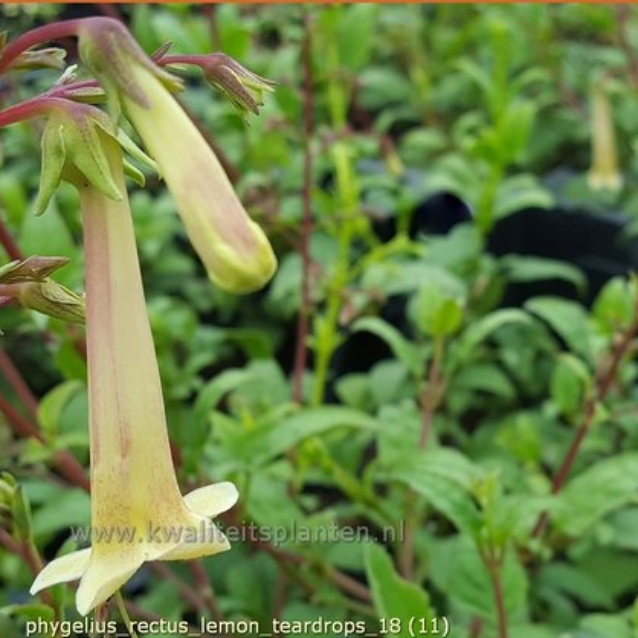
depth to the thin twig seen at <304, 214> ... 37 centimetres
farther from viewpoint the surface at <365, 393> vs the small green leaf seen at <608, 487> ... the surface at <365, 393>
the surface at <142, 454> depth (from camera) ... 22 centimetres
distance camera to the surface at <400, 385> ... 39 centimetres
